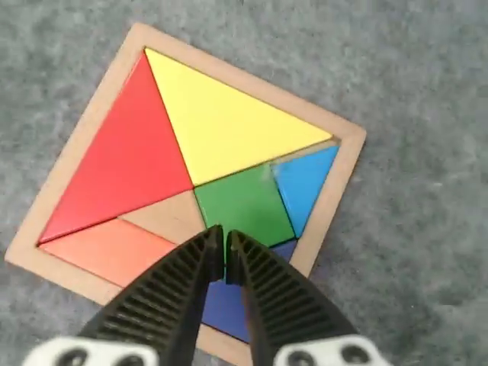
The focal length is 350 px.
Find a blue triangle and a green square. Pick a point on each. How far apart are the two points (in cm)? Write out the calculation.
Blue triangle: at (300, 177), depth ≈ 16.8 cm
Green square: at (241, 201), depth ≈ 16.6 cm
Offset in the image plane ≈ 3.1 cm
Depth offset = 16.8 - 16.6 = 0.2 cm
Total distance = √(offset in the image plane² + depth offset²) = √(3.1² + 0.2²) = 3.1 cm
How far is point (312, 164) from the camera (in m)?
0.169
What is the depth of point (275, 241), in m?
0.164
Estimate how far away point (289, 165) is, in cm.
16.9
